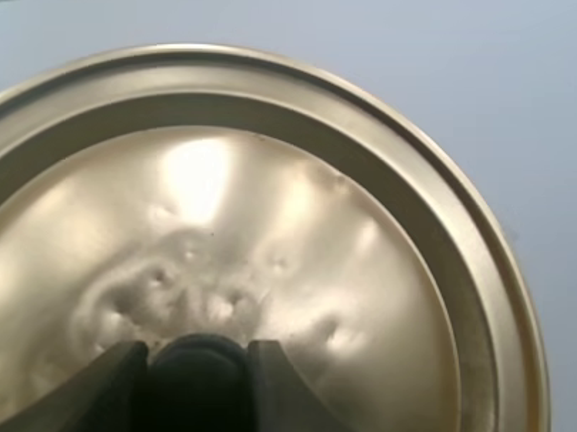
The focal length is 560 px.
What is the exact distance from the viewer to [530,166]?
0.457 meters

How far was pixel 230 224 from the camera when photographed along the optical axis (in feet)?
0.528

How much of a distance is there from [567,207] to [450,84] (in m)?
0.136

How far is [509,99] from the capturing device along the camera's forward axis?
46.5 cm

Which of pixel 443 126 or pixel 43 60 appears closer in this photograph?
pixel 43 60

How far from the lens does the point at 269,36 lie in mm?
432

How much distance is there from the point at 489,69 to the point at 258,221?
0.372 meters

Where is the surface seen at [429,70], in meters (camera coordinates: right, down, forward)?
(0.114, -0.118, 0.457)

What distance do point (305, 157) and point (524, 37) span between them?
0.386m

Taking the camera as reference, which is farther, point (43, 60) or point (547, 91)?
point (547, 91)

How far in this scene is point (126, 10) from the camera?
1.374ft

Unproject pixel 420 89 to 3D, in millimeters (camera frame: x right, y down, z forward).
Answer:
(106, -102, 452)

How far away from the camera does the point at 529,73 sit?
1.550 ft

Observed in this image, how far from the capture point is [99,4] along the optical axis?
41.7cm

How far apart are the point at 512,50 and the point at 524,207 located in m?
0.134

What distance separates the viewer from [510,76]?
0.469 metres

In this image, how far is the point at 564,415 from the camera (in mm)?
448

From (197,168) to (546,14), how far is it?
0.434m

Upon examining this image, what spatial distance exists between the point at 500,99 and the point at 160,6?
283mm

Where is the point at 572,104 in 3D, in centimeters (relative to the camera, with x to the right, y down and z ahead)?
(23.5, -9.2, 47.3)
